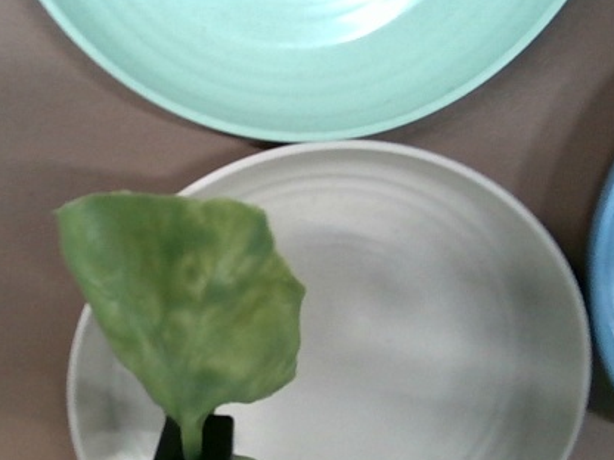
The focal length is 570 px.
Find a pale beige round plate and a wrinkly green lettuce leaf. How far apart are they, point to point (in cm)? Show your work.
Pale beige round plate: pixel (408, 363), depth ≈ 23.2 cm
Wrinkly green lettuce leaf: pixel (189, 305), depth ≈ 14.0 cm
Gap in the image plane ≈ 8.8 cm
Depth gap = 23.2 - 14.0 = 9.2 cm
Straight-line distance = sqrt(gap in the image plane^2 + depth gap^2) = sqrt(8.8^2 + 9.2^2) = 12.7 cm
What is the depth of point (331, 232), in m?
0.213
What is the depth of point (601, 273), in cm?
21.0
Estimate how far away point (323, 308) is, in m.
0.224
